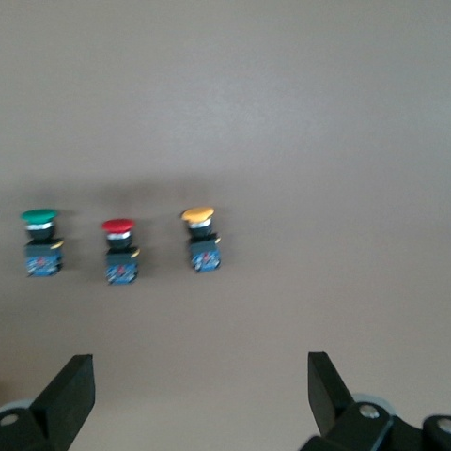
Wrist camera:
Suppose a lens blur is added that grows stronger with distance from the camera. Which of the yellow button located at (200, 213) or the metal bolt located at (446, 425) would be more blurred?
the yellow button

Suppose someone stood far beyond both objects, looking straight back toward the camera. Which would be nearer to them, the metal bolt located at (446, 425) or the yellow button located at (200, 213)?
the yellow button

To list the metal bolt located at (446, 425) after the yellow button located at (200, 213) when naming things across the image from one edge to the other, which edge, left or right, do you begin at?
left

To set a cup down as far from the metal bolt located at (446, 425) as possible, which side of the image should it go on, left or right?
left

